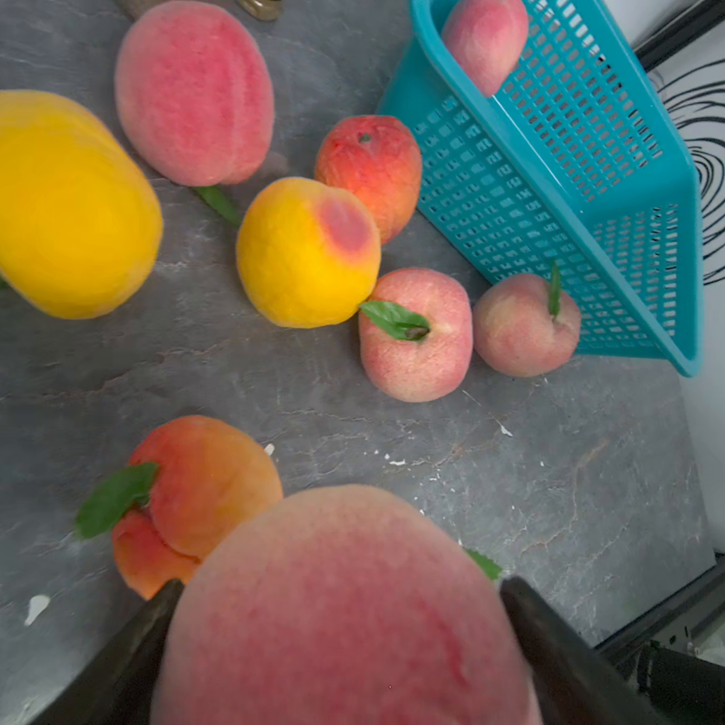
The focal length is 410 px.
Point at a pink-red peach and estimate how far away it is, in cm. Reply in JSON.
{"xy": [194, 84], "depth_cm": 17.5}
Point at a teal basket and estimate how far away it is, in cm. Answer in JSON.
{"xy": [556, 167], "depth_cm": 46.6}
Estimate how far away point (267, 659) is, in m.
0.063
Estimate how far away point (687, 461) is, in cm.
54.9
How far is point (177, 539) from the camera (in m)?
0.148
